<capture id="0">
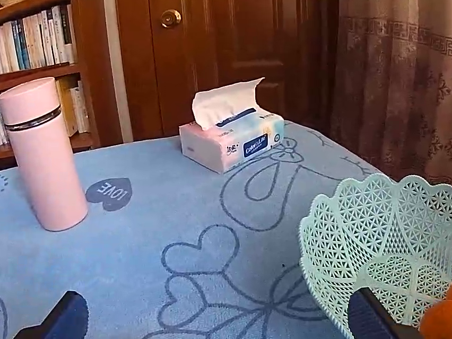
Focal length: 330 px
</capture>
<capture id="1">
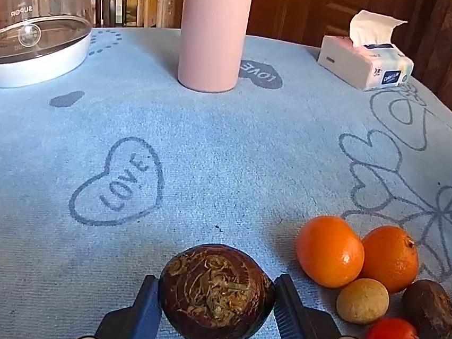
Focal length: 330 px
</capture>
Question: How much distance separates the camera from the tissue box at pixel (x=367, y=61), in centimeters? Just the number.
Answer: 36.1

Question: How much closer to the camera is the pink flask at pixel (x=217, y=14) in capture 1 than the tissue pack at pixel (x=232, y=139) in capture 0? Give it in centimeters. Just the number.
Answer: 15.4

